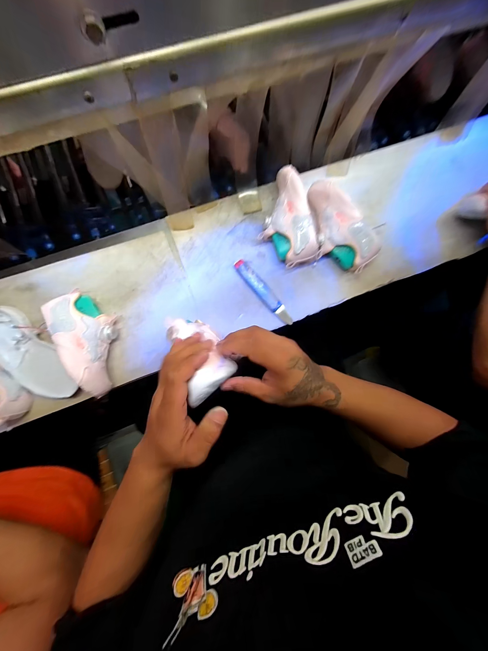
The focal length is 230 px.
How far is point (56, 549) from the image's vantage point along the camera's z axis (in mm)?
370

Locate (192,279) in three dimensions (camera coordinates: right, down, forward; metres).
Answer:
(-0.104, -0.093, 0.463)

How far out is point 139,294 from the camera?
17.82 inches

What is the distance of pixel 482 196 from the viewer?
17.08 inches

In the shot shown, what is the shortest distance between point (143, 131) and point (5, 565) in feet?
2.038

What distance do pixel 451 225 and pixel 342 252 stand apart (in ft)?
0.852

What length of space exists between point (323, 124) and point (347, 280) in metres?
0.291

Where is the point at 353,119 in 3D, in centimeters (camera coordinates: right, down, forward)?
(20.6, -38.9, 43.2)

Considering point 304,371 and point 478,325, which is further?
point 478,325

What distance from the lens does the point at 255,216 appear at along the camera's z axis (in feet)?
1.592

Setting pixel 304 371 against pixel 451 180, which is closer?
pixel 304 371

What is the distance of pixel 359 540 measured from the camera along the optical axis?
0.212m

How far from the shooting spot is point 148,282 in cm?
45.5

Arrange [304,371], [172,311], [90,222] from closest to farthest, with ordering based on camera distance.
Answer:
[304,371] → [172,311] → [90,222]

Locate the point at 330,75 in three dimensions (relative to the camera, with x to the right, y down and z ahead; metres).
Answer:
(0.126, -0.363, 0.332)

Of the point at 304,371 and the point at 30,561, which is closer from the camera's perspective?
the point at 304,371

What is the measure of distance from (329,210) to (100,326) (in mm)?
473

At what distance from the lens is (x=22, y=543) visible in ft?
1.118

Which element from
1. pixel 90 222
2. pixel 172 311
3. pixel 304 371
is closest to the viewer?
pixel 304 371

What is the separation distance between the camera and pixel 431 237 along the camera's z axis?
50.3cm

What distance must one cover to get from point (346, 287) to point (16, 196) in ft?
2.468

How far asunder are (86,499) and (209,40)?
0.842m

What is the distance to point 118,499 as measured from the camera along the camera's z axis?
0.296 m
